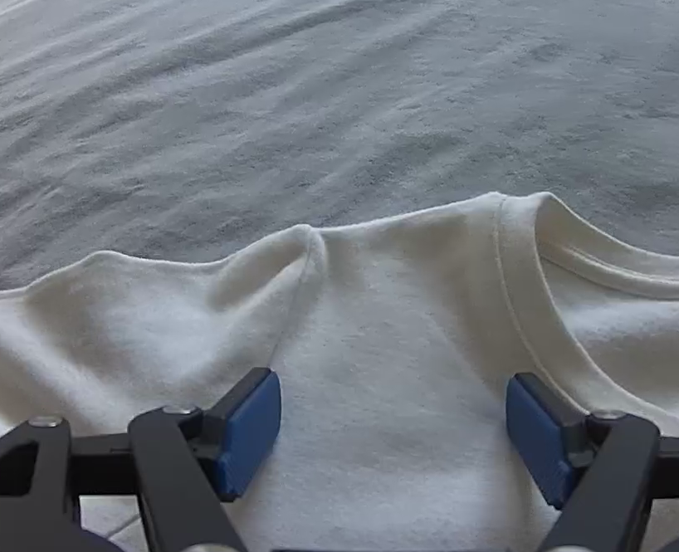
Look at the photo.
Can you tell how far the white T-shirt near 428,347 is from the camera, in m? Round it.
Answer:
0.17
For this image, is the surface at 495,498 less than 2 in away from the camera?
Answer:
no
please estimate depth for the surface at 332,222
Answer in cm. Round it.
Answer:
22
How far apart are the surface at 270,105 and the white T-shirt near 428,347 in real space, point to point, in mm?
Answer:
155
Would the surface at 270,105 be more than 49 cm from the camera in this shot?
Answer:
no
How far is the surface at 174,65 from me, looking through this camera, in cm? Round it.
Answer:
31
